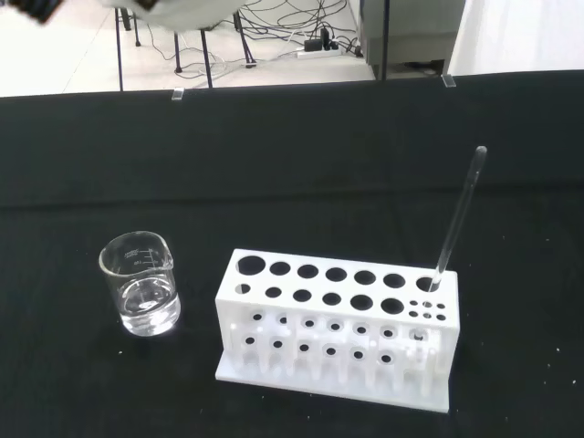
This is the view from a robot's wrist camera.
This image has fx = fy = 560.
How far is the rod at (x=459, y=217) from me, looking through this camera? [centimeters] It's 47.5 centimeters away.
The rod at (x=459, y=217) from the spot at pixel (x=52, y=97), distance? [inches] It's about 33.0 inches.
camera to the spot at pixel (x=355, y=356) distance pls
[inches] Close to 22.2 inches.
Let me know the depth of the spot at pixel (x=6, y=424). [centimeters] It's roughly 53.7 centimeters from the lens.
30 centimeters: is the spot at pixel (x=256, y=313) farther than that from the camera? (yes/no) Yes
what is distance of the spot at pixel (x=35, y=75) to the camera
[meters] I'd estimate 2.711 meters.
